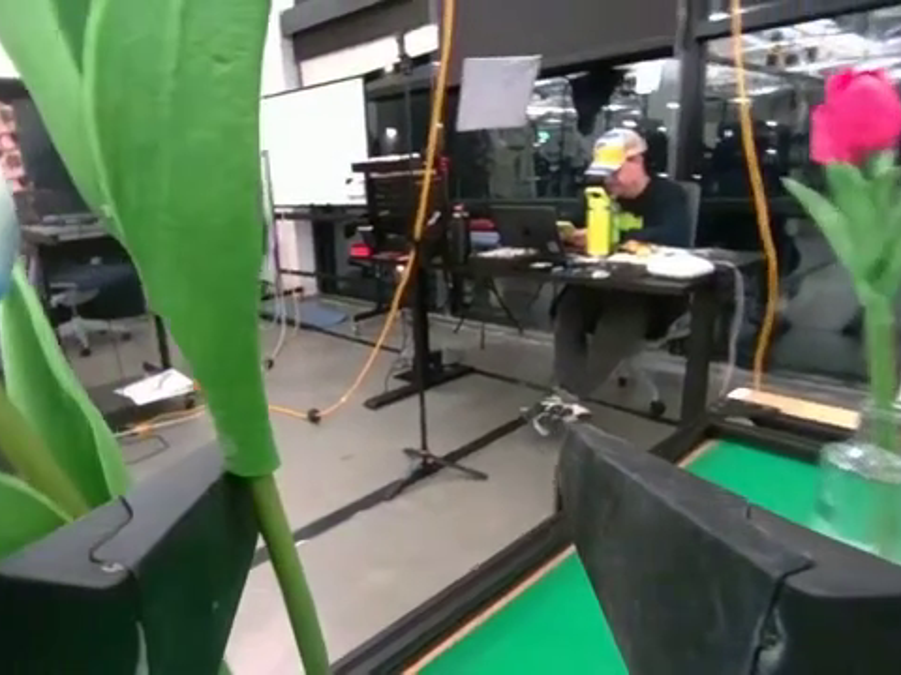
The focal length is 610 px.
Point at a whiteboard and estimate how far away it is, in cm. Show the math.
Position in the image: (314, 115)
Edge pixels: (312, 86), (317, 202)
Apparent size = √((317 - 312)² + (202 - 86)²) = 116 px
Real size ≈ 81.9 cm
Distance = focal length · real size / apparent size = 610 · 81.9 / 116 = 430.7 cm
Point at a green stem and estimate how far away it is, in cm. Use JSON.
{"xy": [273, 518], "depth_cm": 9.5}
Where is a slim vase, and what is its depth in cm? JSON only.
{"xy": [873, 505], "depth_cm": 39.1}
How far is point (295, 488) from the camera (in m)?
2.246
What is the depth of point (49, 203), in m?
2.609
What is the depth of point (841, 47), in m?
2.678
